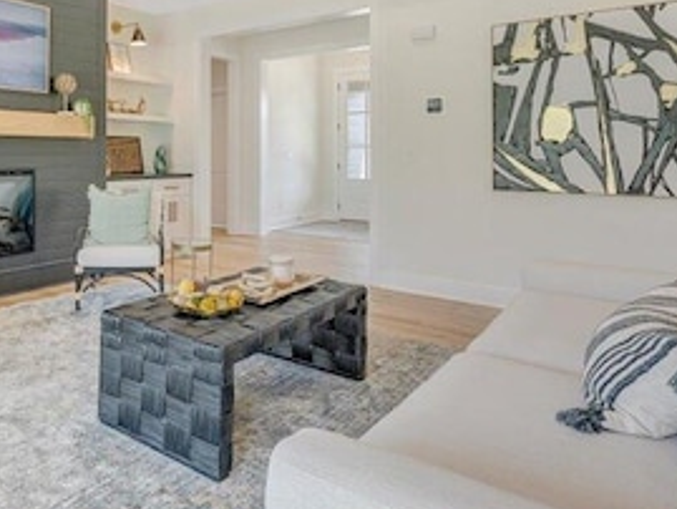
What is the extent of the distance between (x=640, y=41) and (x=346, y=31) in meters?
3.20

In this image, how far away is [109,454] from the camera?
216cm

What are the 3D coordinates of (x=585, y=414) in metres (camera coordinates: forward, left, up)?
(1.79, -0.56, -0.37)

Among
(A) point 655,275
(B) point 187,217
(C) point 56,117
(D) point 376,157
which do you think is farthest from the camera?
(B) point 187,217

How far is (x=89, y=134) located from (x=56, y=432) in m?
3.03

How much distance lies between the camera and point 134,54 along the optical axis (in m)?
6.07

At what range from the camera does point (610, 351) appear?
184cm

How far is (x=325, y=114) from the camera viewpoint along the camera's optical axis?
928 cm

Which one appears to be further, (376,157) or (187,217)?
(187,217)

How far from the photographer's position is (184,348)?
211 centimetres

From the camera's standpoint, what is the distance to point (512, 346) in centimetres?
234

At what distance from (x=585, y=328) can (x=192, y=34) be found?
16.2 feet

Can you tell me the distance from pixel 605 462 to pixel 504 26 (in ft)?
11.8

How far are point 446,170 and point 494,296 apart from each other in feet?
3.16

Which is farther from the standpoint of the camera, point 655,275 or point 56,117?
point 56,117

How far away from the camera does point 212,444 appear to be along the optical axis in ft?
6.93

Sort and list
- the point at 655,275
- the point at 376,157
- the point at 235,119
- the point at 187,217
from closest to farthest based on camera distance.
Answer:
the point at 655,275 → the point at 376,157 → the point at 187,217 → the point at 235,119

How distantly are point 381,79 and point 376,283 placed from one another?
166 centimetres

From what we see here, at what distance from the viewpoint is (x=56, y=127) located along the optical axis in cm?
422

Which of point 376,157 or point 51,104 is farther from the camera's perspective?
point 376,157

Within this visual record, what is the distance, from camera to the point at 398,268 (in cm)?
517

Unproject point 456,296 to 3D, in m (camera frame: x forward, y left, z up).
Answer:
(4.98, -0.77, -0.25)

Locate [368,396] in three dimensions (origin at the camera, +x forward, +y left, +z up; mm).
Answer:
(2934, -74, -602)
